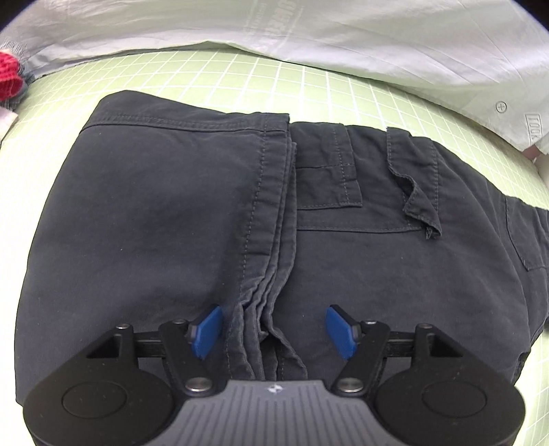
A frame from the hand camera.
[INFO] lens-to-pixel (358, 247) distance: 18.3 cm
[INFO] green gridded mat pixel: (309, 89)
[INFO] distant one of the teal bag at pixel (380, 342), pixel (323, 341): teal bag not found
[INFO] pixel (205, 206) depth (from camera): 15.6 cm
